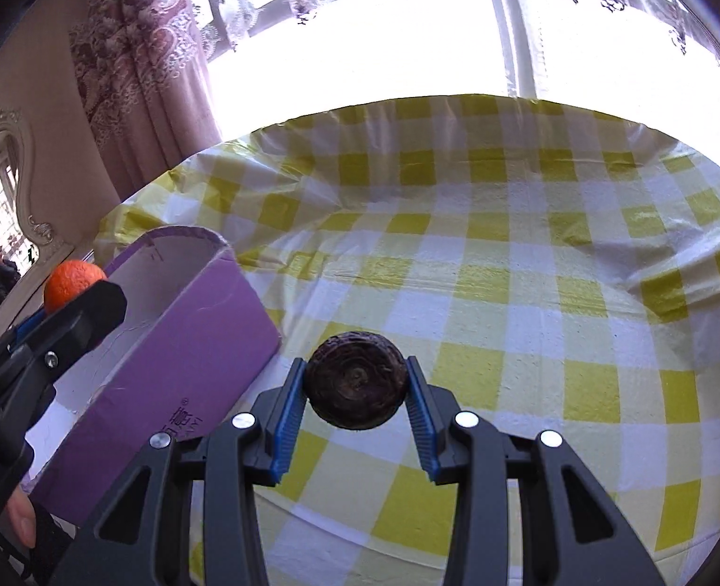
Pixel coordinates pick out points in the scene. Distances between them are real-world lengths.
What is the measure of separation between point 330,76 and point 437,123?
0.252 meters

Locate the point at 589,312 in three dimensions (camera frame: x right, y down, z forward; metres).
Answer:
(0.226, 0.018, 0.220)

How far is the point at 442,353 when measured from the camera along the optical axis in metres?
0.237

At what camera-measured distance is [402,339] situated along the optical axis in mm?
258

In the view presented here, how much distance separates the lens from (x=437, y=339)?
9.79 inches

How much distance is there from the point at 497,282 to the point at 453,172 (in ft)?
0.692

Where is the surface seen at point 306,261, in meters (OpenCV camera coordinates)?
(-0.072, -0.042, 0.385)

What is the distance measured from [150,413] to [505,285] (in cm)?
34.0

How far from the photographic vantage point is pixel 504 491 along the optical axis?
50mm

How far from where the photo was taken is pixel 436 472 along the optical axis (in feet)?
0.211

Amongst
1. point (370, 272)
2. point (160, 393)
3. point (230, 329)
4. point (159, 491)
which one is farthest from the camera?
point (370, 272)

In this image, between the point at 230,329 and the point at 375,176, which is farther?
the point at 375,176

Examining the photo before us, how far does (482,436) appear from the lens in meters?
0.070

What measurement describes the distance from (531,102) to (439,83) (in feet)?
0.557

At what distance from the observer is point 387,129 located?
16.45 inches

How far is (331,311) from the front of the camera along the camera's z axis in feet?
0.996

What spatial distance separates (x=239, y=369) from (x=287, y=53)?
612 millimetres

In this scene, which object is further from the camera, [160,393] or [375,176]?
[375,176]

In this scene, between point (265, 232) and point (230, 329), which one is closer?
point (230, 329)

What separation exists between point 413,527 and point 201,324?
0.675 ft

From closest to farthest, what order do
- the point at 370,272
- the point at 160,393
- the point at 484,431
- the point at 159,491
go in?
the point at 159,491 → the point at 484,431 → the point at 160,393 → the point at 370,272

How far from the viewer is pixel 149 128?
0.434 meters

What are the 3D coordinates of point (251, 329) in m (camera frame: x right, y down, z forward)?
(-0.095, 0.032, 0.243)
